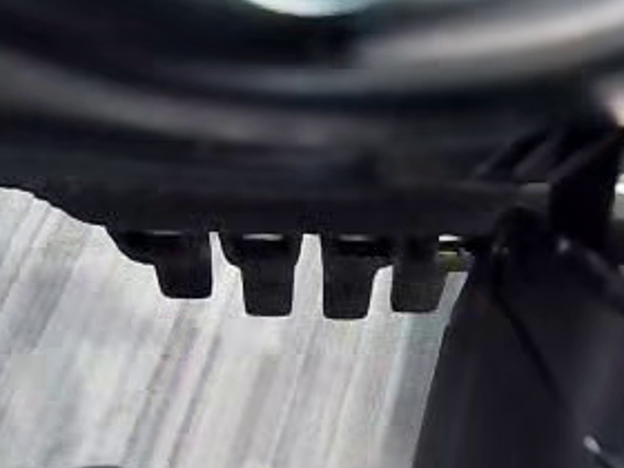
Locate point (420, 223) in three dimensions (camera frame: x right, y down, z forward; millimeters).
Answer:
(11, -1, 67)

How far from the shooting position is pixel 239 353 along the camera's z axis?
59.2 centimetres

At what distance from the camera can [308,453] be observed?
57.6 centimetres

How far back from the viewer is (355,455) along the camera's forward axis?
588 millimetres

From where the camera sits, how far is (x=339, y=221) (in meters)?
0.071

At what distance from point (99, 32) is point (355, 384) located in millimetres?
588

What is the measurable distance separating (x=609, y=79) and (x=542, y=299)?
0.016 m

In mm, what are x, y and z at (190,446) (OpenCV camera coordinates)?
(-105, 183, 549)

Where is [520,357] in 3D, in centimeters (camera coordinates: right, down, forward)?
(1.7, 1.0, 5.3)

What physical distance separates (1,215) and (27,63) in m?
0.575

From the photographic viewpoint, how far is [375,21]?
4.8 centimetres

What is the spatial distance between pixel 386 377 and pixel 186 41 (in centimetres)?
60.1

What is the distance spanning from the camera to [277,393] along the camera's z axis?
58.8 centimetres

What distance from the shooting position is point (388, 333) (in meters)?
0.645

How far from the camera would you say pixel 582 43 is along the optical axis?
0.046 meters

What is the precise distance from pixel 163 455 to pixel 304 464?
12.5cm

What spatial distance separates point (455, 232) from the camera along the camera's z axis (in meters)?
0.068
